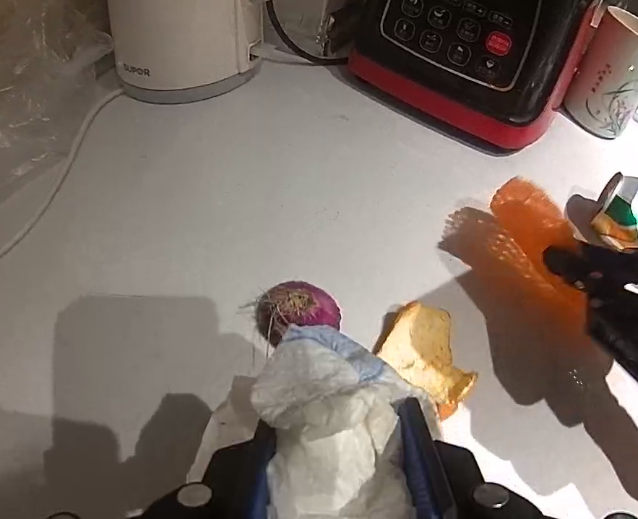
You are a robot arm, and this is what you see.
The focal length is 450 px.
> How far is the yellow-orange peel at column 424, row 350 from the white counter at column 175, row 228? (Unit: centimeters) Format: JSON
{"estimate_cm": 18.0}
> How far is the purple onion at column 298, row 303 from the crumpled white tissue at column 341, row 488? (Unit: centimeters) Format: JSON
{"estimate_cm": 15.8}
> How far is the orange bubble wrap at column 522, row 220 from the flowered mug at column 623, row 76? (Unit: centimeters) Format: JSON
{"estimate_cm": 26.3}
> How far is point column 292, row 207 from point column 369, row 256? (Unit: centimeters) Format: JSON
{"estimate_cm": 6.5}
> How far is point column 407, row 220 from point column 439, row 144? (Unit: centimeters) Format: JSON
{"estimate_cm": 9.6}
> How far is point column 413, row 279 from point column 159, row 79? (Unit: centimeters) Format: JSON
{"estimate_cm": 27.0}
> how far away is the purple onion at column 298, row 303 from the camera in this shot
(Unit: centimeters) Format: JSON
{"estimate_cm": 24.1}
> Could you estimate how far the orange bubble wrap at column 522, row 220 is from the camera? (Unit: centimeters) Format: JSON
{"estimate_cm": 24.8}
